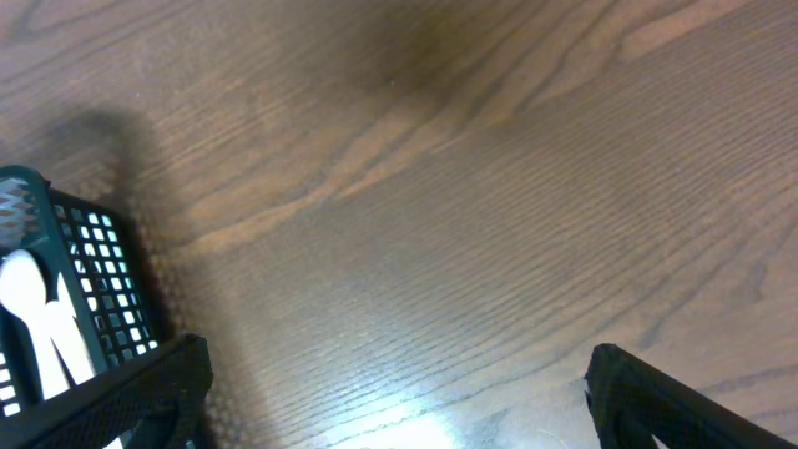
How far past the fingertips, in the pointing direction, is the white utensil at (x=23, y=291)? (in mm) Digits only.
179

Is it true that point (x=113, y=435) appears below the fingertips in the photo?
yes

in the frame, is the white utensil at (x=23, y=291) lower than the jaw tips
no

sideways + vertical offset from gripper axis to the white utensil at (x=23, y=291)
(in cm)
left 28.1, then down 10.1

